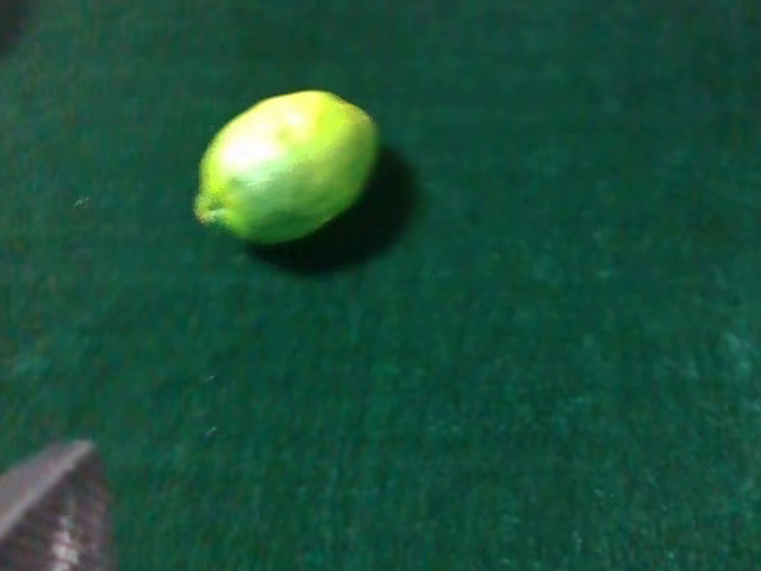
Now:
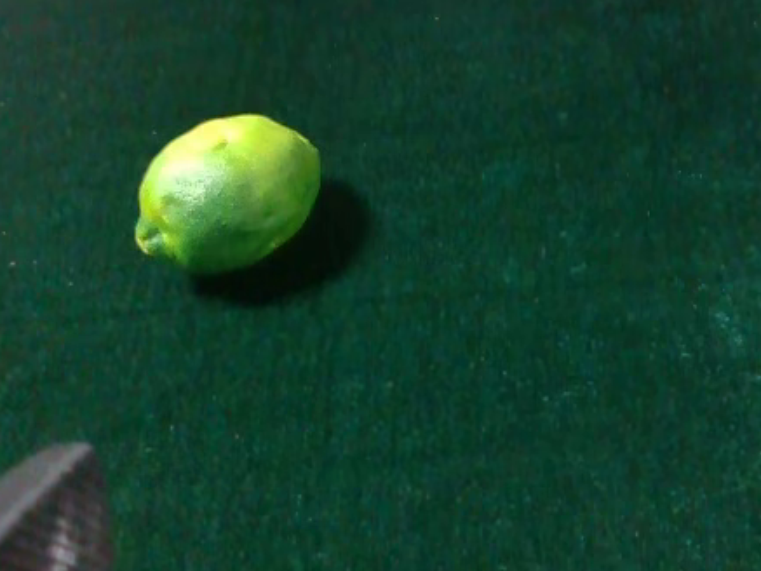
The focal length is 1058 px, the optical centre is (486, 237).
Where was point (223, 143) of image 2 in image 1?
[287, 131]
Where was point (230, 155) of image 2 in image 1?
[293, 145]
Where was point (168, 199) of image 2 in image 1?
[232, 182]
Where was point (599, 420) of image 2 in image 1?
[607, 431]
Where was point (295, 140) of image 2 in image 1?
[354, 122]
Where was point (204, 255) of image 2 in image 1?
[262, 233]
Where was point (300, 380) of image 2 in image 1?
[342, 355]
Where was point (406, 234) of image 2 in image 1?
[450, 215]
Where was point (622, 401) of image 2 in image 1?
[630, 414]
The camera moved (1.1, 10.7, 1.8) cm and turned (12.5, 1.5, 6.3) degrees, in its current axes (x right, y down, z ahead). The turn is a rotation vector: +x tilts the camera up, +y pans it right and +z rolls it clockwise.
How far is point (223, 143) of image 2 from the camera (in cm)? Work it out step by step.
In image 1: (287, 131)
Lens distortion: small
Corrected for the turn = (287, 131) rotated by (-12.5, -1.5, -6.3) degrees = (259, 387)
Shift in y = 387 - 143 = 244 px
Pixels from centre = 387 - 237 = 150 px
Depth = (focal length * move down - pixels from centre * move ahead) / shift = (1058 * 10.7 - 150 * 1.8) / 244 = (11320.6 - 270) / 244 = 11050.6 / 244 = 45.3 cm
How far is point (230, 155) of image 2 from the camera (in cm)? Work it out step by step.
In image 1: (293, 145)
Lens distortion: small
Corrected for the turn = (293, 145) rotated by (-12.5, -1.5, -6.3) degrees = (266, 400)
Shift in y = 400 - 155 = 245 px
Pixels from centre = 400 - 237 = 163 px
Depth = (focal length * move down - pixels from centre * move ahead) / shift = (1058 * 10.7 - 163 * 1.8) / 245 = (11320.6 - 293.4) / 245 = 11027.2 / 245 = 45.0 cm
